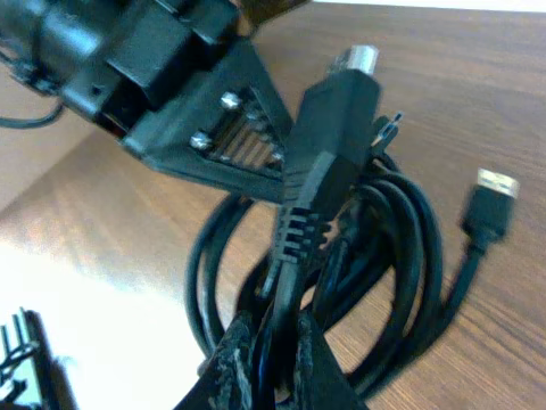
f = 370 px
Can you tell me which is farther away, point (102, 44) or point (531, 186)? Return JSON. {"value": "point (531, 186)"}
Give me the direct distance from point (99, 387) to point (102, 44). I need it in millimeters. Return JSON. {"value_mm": 403}
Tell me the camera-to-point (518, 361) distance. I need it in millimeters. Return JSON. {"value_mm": 264}
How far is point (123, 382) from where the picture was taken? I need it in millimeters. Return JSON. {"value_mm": 394}
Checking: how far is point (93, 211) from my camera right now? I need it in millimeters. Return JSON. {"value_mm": 623}
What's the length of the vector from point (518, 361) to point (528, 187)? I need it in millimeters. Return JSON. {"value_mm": 161}
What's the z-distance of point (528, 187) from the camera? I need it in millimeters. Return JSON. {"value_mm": 338}
